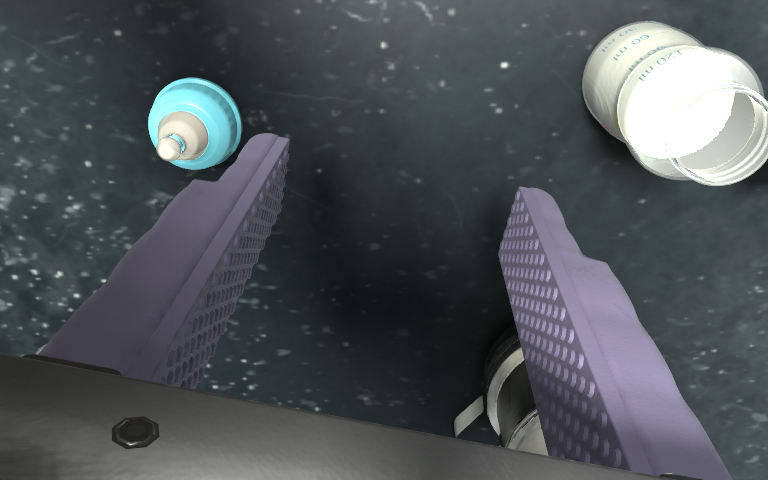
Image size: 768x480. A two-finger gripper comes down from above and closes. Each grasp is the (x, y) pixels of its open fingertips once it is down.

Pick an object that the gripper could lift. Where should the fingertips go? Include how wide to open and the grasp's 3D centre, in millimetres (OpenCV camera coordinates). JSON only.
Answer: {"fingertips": [[146, 84], [233, 173]], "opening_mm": 56, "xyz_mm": [-90, -52, 318]}

